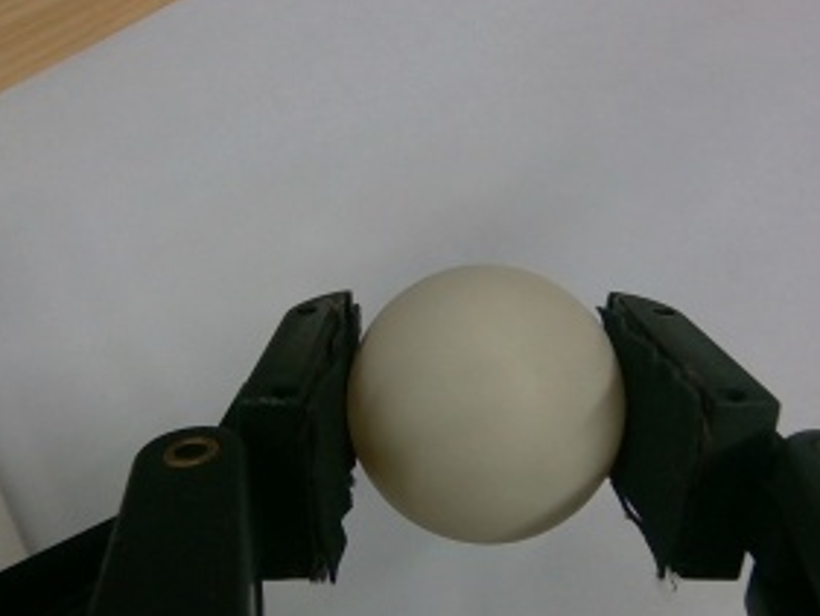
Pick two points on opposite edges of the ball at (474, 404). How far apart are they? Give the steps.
Physical size ≈ 3.9 cm
Edge pixels: (348, 404), (623, 404)
Size in pixels = 623 - 348 = 275 px
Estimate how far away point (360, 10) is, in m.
0.276
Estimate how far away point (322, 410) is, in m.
0.080
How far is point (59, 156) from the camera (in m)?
0.255
